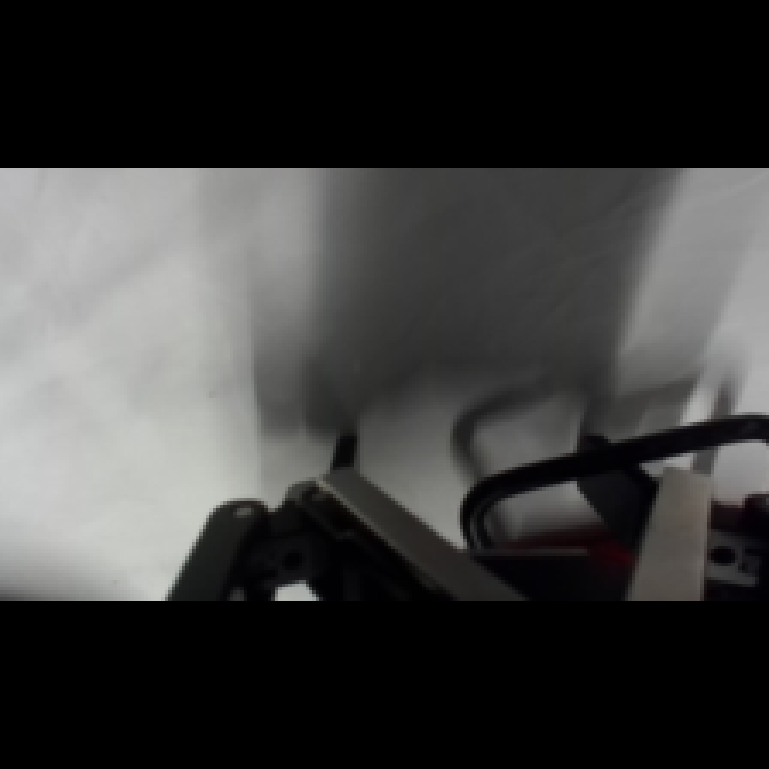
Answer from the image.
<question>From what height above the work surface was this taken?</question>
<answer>approximately 13.4 cm</answer>
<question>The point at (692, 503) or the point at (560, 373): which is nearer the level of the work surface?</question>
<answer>the point at (560, 373)</answer>
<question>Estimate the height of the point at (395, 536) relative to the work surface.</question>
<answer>approximately 6.9 cm</answer>
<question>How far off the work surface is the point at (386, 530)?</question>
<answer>approximately 6.7 cm</answer>
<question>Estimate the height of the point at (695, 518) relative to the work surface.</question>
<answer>approximately 6.6 cm</answer>
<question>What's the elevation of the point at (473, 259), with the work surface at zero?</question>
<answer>approximately 0.0 cm</answer>
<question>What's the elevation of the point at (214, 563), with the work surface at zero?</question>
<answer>approximately 7.2 cm</answer>
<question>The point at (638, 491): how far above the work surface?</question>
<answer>approximately 4.5 cm</answer>
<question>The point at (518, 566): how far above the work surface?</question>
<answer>approximately 7.3 cm</answer>
